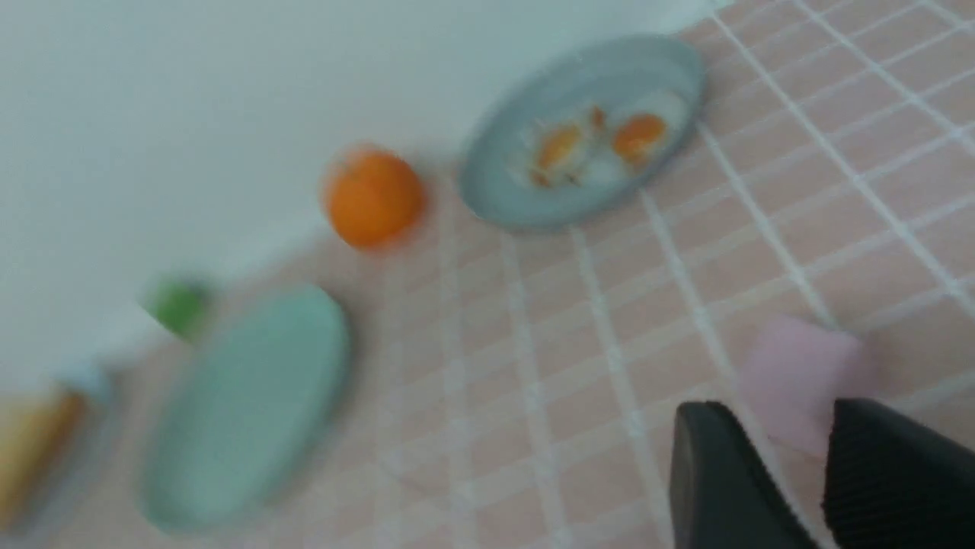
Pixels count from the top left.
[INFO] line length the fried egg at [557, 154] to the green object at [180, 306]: 38.4 cm
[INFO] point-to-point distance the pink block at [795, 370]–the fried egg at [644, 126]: 23.8 cm
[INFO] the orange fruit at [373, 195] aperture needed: 7.6 cm
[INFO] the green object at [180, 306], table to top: 3.0 cm
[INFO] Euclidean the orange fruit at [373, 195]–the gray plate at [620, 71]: 20.4 cm
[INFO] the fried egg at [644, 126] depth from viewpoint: 44.4 cm
